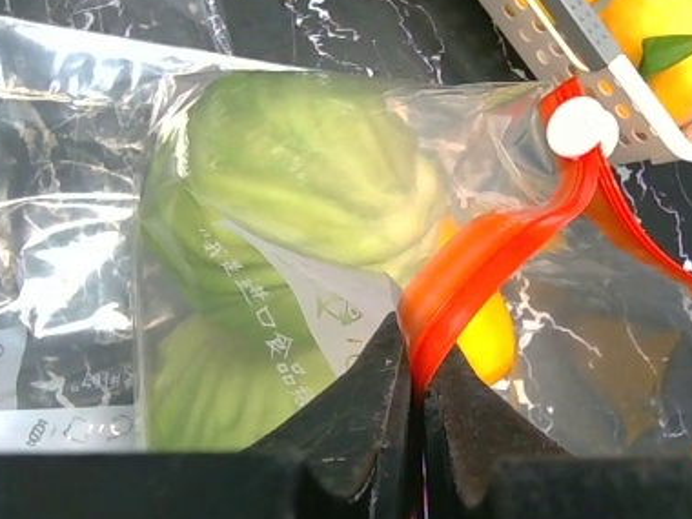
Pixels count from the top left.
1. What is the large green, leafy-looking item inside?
The green item is inside a clear plastic bag.
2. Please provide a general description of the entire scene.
A clear bag with a bright red-orange closure strip and a white slider holds a pale green item that resembles a cabbage, and it rests over a dark surface with white veining. Dark gripper fingers are positioned at the strip, with a yellow-orange object visible just behind them. Other clear plastic packaging lies to the left, and part of a perforated, light-coloured container with yellow-orange items and a green leaf is visible in the upper right corner.
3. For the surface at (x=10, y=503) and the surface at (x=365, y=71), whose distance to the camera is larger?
The surface at (x=365, y=71).
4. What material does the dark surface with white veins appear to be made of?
It appears to be made of marble or a marble-patterned material.
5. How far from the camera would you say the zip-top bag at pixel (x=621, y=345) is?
39.3 cm.
